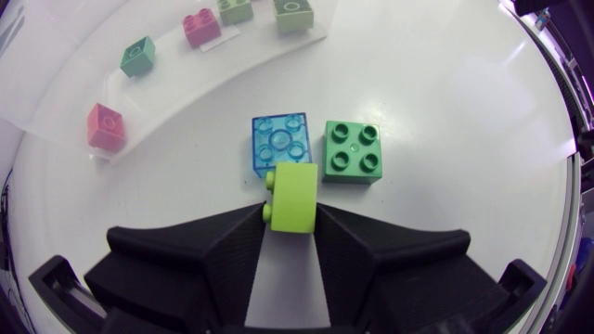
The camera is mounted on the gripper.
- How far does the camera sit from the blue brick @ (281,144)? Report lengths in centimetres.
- 11.4 centimetres
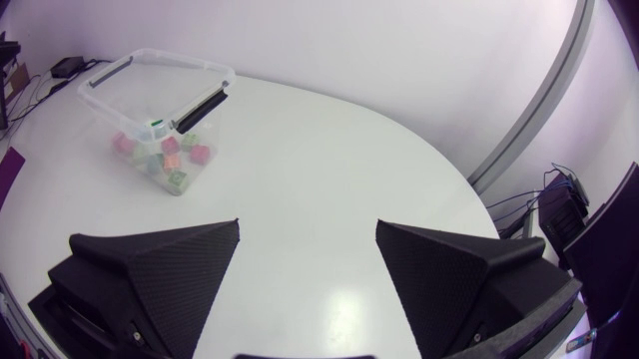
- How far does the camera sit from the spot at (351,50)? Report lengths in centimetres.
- 57.9 centimetres
